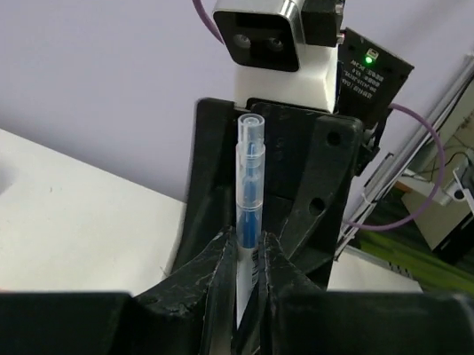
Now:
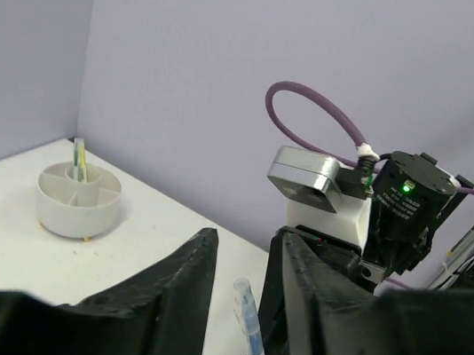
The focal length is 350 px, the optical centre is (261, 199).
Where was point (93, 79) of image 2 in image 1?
out of view
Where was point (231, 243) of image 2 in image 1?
[148, 200]
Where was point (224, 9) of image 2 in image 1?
out of view
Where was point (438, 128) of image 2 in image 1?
hidden
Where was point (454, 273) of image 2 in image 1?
[372, 202]
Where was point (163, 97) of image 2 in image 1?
[38, 29]
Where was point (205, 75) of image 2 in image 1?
[90, 0]
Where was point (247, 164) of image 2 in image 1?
[154, 109]
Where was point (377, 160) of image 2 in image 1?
moved
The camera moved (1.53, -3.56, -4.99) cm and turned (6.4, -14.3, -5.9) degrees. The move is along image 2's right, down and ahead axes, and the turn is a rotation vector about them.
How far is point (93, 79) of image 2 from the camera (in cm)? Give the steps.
In image 1: out of view, so can't triangulate
Depth ≈ 86.8 cm
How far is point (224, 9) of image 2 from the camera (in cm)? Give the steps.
In image 1: out of view, so can't triangulate
Depth ≈ 70.7 cm
